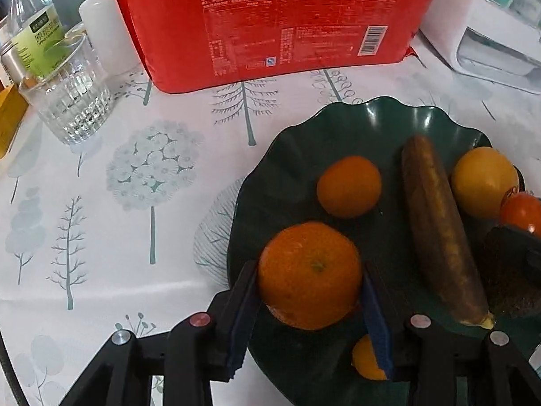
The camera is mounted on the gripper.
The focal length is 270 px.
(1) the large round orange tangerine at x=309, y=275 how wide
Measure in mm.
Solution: Around 42 mm across.
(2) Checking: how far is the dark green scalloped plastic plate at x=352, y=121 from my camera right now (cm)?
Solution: It's about 19.7 cm away.
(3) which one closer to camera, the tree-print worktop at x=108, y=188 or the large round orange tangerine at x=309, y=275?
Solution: The large round orange tangerine, it seems.
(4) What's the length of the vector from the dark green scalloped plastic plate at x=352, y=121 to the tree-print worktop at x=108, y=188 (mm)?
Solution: Around 201 mm.
